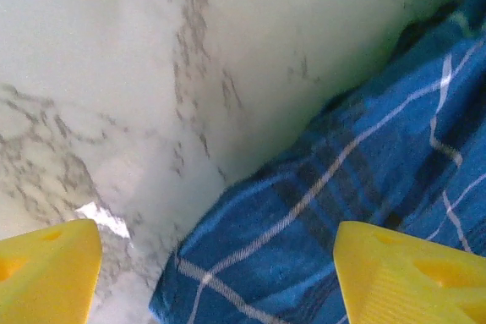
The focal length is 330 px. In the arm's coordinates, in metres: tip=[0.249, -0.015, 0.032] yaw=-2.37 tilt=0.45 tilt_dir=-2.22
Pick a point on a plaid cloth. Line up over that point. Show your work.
Plaid cloth: at (393, 157)
Spot straight below the gripper: (201, 213)
Error right in the image ~ 0.072 m
Error up in the image ~ 0.008 m
Image right, in the arm's axes = (cos(yaw), sin(yaw)) = (cos(-2.37), sin(-2.37)) = (-0.717, -0.697)
Image up, in the arm's axes = (-sin(yaw), cos(yaw)) = (0.697, -0.717)
Move = error right * image right + error up * image up = 0.072 * (-0.717, -0.697) + 0.008 * (0.697, -0.717) = (-0.046, -0.056) m
Goal = tip + move = (0.249, -0.015) + (-0.046, -0.056) = (0.203, -0.071) m
Length of the move = sqrt((-0.046)**2 + (-0.056)**2) = 0.072 m
Already lined up (within 0.02 m)? 0.072 >= 0.02, so no
